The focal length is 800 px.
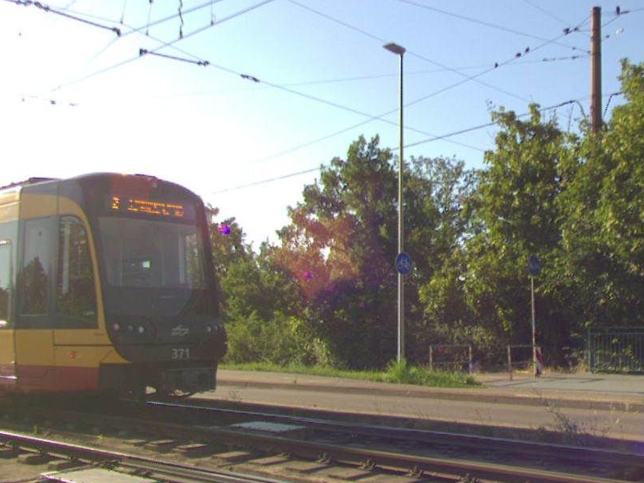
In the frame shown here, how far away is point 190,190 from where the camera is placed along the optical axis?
11572 millimetres

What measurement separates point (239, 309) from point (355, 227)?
21.1m

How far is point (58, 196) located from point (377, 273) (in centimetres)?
2009

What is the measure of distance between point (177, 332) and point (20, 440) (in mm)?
2999

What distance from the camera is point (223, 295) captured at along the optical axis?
11.5 meters

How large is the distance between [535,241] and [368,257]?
8704 mm

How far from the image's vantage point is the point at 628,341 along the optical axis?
22451mm

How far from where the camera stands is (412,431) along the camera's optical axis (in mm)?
10342

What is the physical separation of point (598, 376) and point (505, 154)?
8.08 metres

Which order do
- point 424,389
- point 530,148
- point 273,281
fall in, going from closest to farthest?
point 424,389, point 530,148, point 273,281

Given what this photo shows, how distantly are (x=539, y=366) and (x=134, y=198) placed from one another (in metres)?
13.8

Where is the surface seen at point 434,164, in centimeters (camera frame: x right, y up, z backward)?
(767, 504, -5462)

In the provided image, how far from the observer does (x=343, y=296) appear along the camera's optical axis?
3038cm

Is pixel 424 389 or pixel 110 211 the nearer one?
pixel 110 211

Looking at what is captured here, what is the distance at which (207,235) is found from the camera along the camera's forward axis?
42.5 ft

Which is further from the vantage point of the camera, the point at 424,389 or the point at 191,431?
the point at 424,389

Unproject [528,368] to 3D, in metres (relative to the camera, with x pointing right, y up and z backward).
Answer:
(6.51, -3.87, -24.59)

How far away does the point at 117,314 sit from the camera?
10672mm

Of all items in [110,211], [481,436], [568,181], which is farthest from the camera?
[568,181]

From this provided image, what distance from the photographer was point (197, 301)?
11.1 metres

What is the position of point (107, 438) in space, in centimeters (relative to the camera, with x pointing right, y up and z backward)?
(-283, -254, -1071)

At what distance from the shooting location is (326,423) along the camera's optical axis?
1023 centimetres

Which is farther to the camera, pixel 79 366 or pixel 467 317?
pixel 467 317
